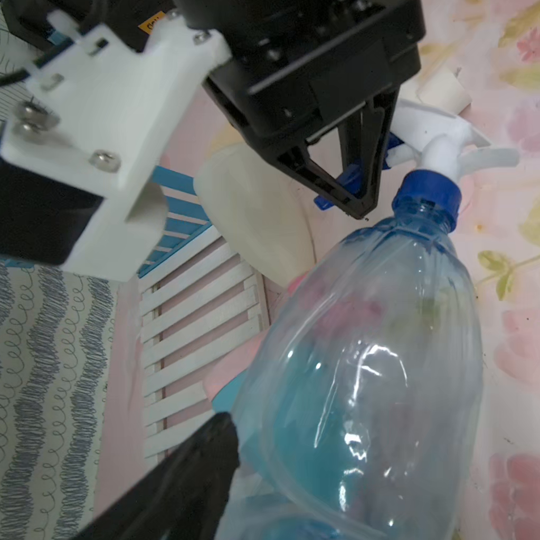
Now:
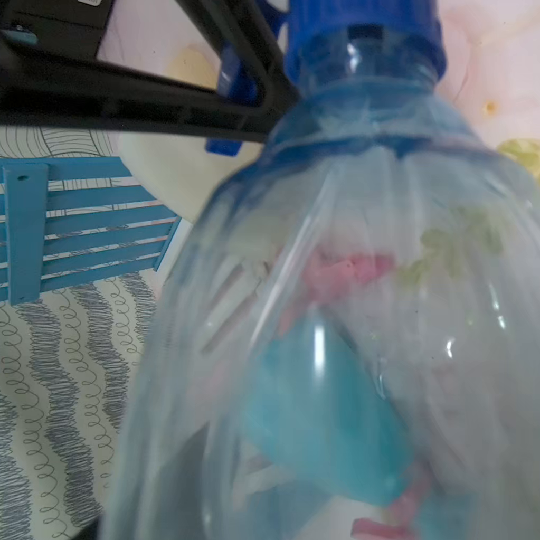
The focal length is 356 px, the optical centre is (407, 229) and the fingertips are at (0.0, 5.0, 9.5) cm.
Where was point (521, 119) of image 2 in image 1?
[497, 239]
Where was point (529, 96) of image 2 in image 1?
[504, 228]
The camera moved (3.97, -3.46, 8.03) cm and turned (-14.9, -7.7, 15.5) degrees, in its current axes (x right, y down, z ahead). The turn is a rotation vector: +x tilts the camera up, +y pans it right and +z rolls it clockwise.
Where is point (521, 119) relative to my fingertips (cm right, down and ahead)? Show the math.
Same point in image 1: (497, 239)
Lens distortion: small
Corrected for the turn = (497, 239) rotated by (14.9, 7.7, -15.5) degrees = (540, 110)
Disparity in x = 540 - 521 = 19 px
Pixels from centre = 540 - 407 = 133 px
Depth = (focal length * move right - pixels from centre * move ahead) / disparity = (356 * 3.97 - 133 * 8.03) / 19 = (1413.32 - 1067.99) / 19 = 345.33 / 19 = 18.2 cm
Right of the camera ~ 5.8 cm
Down from the camera ~ -5.3 cm
From the fingertips = (right, down, depth) - fingertips = (5.8, -5.3, 18.2) - (0.0, 5.0, 9.5) = (5.8, -10.3, 8.7) cm
Between the fingers? no
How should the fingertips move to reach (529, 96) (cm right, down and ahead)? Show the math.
Same point in image 1: (504, 228)
Lens distortion: small
Corrected for the turn = (504, 228) rotated by (14.9, 7.7, -15.5) degrees = (546, 96)
Disparity in x = 546 - 529 = 17 px
Pixels from centre = 546 - 407 = 139 px
Depth = (focal length * move right - pixels from centre * move ahead) / disparity = (356 * 3.97 - 139 * 8.03) / 17 = (1413.32 - 1116.17) / 17 = 297.15 / 17 = 17.5 cm
Right of the camera ~ 6.0 cm
Down from the camera ~ -6.1 cm
From the fingertips = (right, down, depth) - fingertips = (6.0, -6.1, 17.5) - (0.0, 5.0, 9.5) = (6.0, -11.1, 8.0) cm
Between the fingers? no
